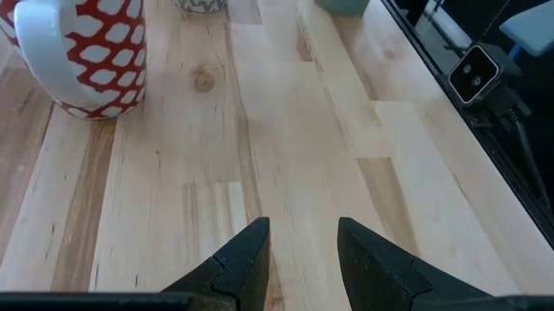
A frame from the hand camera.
the red-and-white patterned mug from fingertips, gripper axes: Left 4.7 in, up 2.7 in and forward 3.4 in
